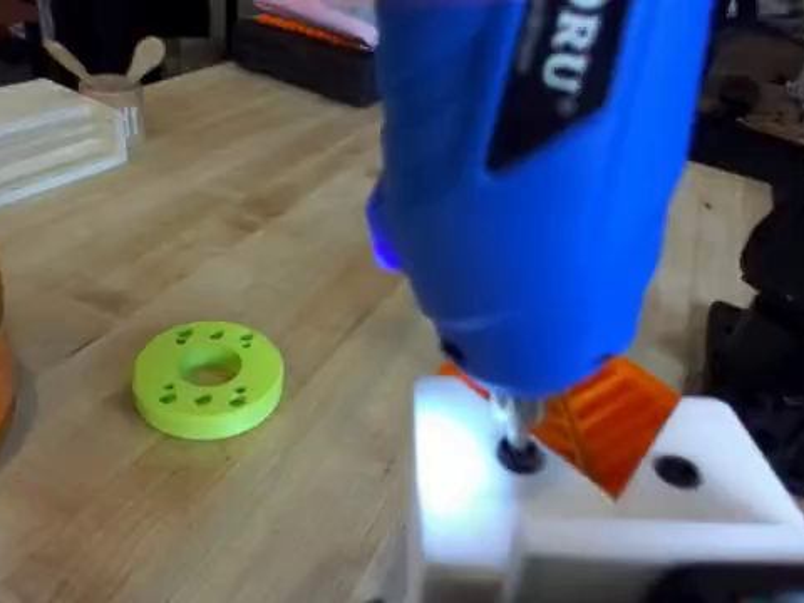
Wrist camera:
**Question:** the yellow-green disc at (210,362), width
In meters, please.
**Answer:** 0.085

**Question:** I'd like the distance from the camera to the yellow-green disc at (210,362). In meters, please.
**Answer:** 0.387

